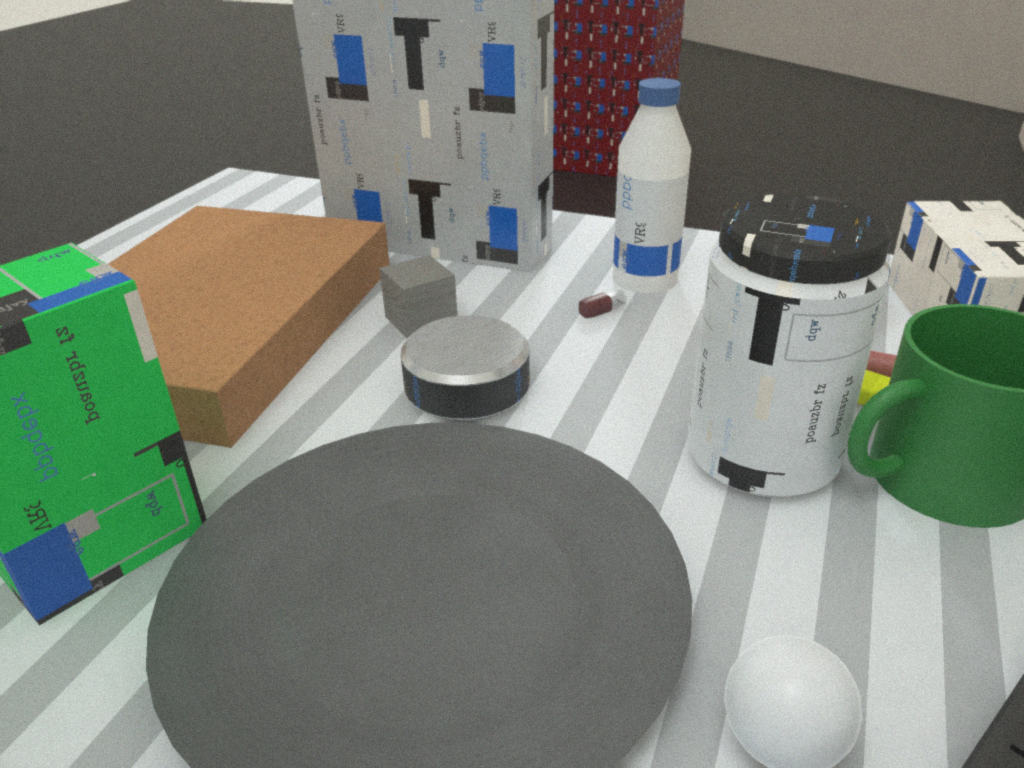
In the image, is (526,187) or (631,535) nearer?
(631,535)

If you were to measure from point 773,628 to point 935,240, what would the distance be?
350mm

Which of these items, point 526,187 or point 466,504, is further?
point 526,187

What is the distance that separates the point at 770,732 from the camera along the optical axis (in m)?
0.310

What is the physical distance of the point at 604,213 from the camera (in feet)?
8.031

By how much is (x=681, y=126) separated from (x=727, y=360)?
0.260 m

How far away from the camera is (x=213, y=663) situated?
1.214ft

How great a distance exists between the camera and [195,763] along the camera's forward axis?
12.84 inches

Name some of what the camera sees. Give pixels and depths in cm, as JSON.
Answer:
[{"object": "jar", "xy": [785, 341], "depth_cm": 40.9}, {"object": "mug", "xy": [951, 418], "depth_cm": 42.2}]

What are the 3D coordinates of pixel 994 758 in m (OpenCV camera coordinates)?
(0.187, 0.145, 0.323)

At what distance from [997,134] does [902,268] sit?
284.4 cm

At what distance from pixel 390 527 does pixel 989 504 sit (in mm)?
317

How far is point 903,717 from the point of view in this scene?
354mm

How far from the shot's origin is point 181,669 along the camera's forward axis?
365 mm

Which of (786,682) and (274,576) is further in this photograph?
(274,576)

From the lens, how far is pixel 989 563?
16.75 inches

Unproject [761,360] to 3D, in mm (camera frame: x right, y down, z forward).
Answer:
(126, -12, 420)

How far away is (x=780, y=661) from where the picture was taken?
1.044ft
